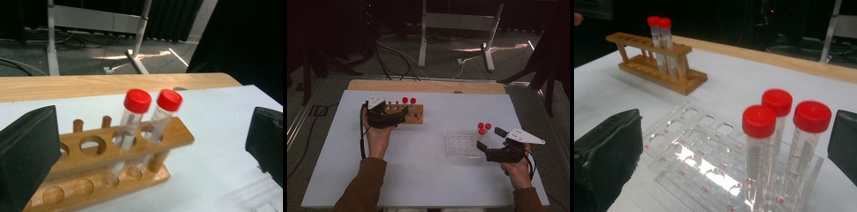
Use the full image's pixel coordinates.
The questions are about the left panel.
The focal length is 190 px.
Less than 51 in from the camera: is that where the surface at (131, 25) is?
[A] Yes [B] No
[B] No
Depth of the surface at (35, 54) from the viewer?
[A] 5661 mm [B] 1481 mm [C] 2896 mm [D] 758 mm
[B] 1481 mm
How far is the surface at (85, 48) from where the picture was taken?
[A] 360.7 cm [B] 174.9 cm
[B] 174.9 cm
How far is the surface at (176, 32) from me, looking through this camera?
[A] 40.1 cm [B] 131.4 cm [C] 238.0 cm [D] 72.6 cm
[C] 238.0 cm
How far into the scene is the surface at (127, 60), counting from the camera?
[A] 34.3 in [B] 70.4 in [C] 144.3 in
[B] 70.4 in
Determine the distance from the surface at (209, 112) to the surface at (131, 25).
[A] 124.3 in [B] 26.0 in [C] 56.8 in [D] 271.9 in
[C] 56.8 in
